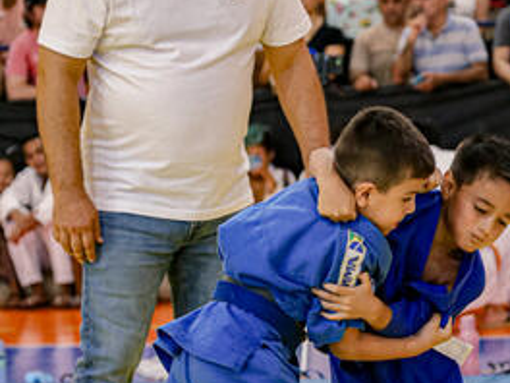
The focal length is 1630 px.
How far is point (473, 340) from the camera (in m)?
8.820
